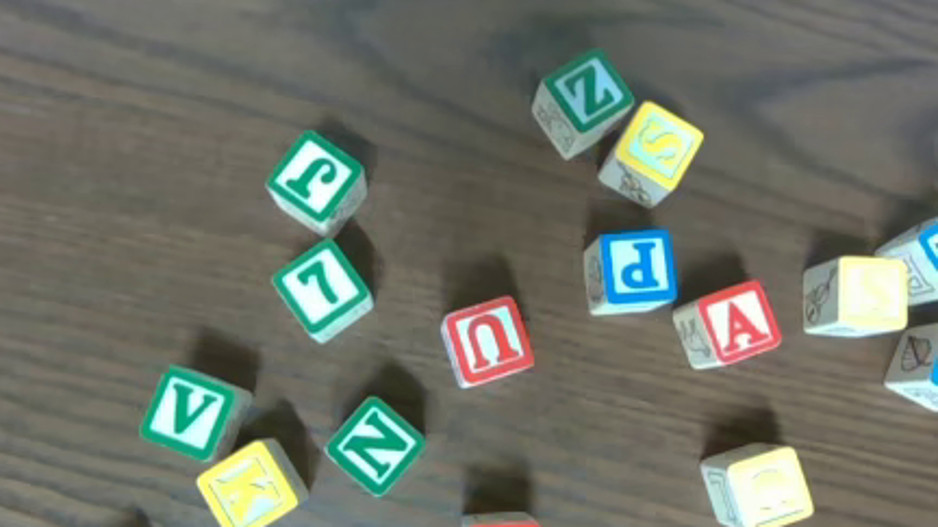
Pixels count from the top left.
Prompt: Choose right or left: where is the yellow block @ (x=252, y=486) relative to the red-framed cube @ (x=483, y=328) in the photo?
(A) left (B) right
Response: A

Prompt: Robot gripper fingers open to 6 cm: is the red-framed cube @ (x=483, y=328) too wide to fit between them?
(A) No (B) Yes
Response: A

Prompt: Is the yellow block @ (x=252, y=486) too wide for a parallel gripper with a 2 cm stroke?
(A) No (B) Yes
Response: B

